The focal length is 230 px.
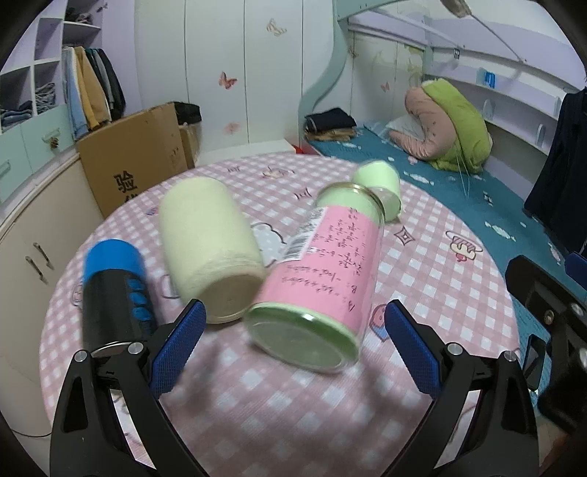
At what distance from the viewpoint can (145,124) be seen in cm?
66.4

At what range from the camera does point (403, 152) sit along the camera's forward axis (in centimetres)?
127.2

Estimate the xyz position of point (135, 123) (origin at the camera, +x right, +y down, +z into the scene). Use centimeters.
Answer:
(-62.2, -45.5, 64.4)

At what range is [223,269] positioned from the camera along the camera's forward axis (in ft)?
0.402

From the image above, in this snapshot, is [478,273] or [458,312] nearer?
[458,312]

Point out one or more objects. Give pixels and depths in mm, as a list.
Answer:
- cardboard box [135, 154]: 729 mm
- blue cap [114, 255]: 134 mm
- cream cup [209, 242]: 131 mm
- pink checked cloth [422, 257]: 205 mm

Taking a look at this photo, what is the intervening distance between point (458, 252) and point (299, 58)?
5.291ft

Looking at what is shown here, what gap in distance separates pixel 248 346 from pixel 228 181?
27.4 centimetres

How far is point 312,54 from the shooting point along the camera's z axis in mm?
1194

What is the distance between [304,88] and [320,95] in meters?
0.125

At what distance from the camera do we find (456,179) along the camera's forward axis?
1005 millimetres

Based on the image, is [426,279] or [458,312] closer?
[458,312]

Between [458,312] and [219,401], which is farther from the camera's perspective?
[458,312]

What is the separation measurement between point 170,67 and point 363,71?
54.98 inches

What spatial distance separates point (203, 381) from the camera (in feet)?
0.405

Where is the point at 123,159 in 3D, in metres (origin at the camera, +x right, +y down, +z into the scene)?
(-0.723, -0.338, 0.718)

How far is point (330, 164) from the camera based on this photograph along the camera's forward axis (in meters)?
0.381

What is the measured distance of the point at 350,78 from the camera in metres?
1.355
